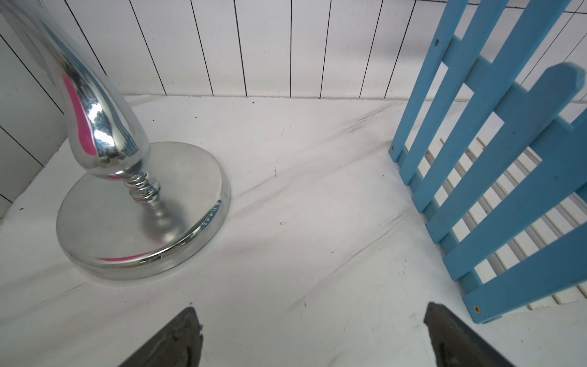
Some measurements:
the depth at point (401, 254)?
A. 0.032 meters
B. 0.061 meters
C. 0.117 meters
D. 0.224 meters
D
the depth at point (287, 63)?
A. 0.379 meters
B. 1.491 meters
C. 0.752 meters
A
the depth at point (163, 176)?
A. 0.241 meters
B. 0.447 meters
A
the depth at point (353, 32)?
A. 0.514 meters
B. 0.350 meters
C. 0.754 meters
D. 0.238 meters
B
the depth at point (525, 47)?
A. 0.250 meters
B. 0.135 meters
B
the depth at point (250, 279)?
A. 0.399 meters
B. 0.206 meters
B
